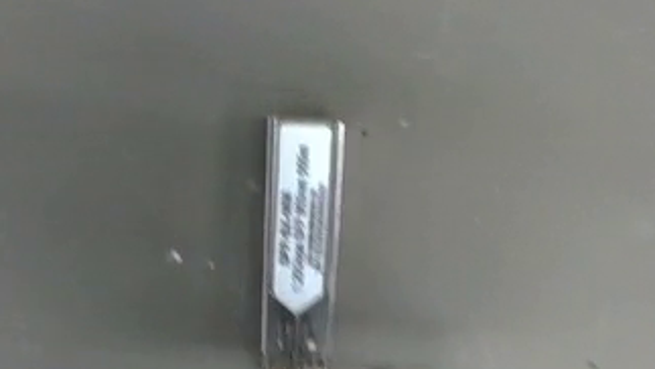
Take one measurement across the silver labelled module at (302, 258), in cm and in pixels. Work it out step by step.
Physical size: about 1.3 cm
Edges: (266, 257), (335, 259)
Size in the image = sqrt((335 - 266)^2 + (259 - 257)^2) = 69 px
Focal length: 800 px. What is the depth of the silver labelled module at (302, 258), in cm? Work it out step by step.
Depth = focal length * physical size / size in the image = 800 * 1.3 / 69 = 15.1 cm
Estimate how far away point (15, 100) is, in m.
0.139
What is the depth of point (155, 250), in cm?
15.2
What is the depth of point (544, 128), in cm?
14.9
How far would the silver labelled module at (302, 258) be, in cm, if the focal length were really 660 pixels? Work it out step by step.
Depth = focal length * physical size / size in the image = 660 * 1.3 / 69 = 12.4 cm
